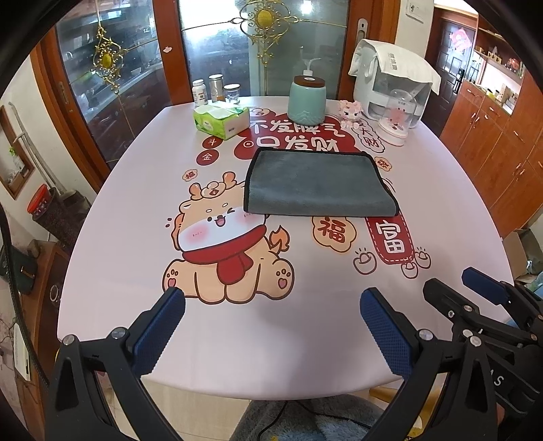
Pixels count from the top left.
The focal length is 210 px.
Depth ordering question: the pink toy near (350, 112) in front of the grey towel near (317, 183) relative to the camera?
No

Relative to the camera, is the green tissue box near (221, 120) nearer than the table near (118, 271)?
No

Which has the larger distance to the camera, the white appliance near (394, 78) or the surface at (153, 102)? Tell me briefly.
I think the surface at (153, 102).

Say the depth of the teal pump jar near (307, 100). (Unit: inches) Roughly is fine. Tell me briefly.
The depth is 19 in.

